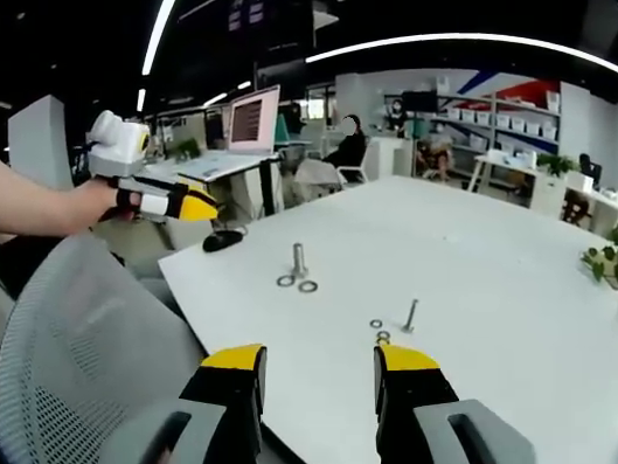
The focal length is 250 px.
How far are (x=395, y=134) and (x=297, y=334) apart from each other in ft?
16.06

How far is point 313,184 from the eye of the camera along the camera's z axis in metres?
2.49

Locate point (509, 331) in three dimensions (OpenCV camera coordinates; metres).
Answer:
(0.328, 0.158, 0.278)

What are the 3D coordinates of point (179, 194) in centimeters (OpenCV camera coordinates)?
(-15.4, -4.6, 26.4)

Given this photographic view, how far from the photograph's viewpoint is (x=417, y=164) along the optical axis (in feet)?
13.52

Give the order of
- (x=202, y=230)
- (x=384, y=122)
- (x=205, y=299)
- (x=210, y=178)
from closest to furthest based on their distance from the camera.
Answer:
1. (x=205, y=299)
2. (x=210, y=178)
3. (x=202, y=230)
4. (x=384, y=122)

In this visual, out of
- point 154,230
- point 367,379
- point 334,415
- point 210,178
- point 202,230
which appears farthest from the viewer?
point 154,230

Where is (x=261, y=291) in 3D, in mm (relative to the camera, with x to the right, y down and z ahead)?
(-88, 110, 442)

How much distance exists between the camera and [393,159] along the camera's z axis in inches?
143.73

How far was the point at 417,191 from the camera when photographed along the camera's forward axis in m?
1.00

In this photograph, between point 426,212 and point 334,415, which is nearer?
point 334,415

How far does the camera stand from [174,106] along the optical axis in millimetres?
4409

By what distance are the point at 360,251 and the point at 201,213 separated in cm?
37.5

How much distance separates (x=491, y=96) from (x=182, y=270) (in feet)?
19.27

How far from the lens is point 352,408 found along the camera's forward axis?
226mm

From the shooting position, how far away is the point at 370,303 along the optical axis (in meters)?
0.40

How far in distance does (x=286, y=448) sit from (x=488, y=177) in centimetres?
513.2

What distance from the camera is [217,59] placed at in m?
3.66

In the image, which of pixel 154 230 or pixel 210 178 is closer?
pixel 210 178

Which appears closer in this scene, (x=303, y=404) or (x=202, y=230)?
(x=303, y=404)

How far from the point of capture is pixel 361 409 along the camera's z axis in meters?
0.22

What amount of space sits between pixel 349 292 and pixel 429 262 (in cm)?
20.5

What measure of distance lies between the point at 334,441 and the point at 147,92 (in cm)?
594.6
